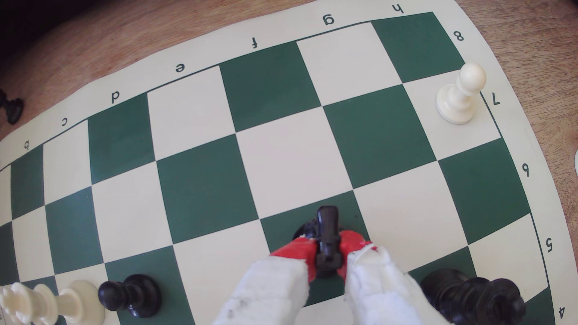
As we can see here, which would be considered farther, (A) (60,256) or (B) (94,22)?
(B) (94,22)

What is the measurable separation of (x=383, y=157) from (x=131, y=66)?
13.1 cm

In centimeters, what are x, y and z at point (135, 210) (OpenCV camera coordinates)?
(-7.1, 1.7, 14.2)

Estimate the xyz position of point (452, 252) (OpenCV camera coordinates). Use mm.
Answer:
(58, 32, 132)

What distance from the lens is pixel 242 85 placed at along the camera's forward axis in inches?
6.19

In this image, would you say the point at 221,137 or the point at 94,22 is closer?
the point at 221,137

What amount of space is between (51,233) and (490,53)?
240 millimetres

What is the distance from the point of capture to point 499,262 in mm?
130

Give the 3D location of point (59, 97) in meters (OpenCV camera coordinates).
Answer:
(-0.142, -0.043, 0.166)

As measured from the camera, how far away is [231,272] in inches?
5.26

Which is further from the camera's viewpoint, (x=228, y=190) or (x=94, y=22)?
(x=94, y=22)

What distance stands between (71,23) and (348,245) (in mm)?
226

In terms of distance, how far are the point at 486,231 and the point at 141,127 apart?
0.514 feet

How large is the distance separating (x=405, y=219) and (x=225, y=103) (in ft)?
0.291

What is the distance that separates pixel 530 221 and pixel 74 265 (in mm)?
209

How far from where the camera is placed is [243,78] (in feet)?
0.519

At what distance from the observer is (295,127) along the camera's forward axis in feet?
0.491

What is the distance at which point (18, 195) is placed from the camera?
148 millimetres

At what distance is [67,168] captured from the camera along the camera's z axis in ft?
0.493

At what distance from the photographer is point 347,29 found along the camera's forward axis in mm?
164

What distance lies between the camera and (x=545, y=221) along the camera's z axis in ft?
0.437
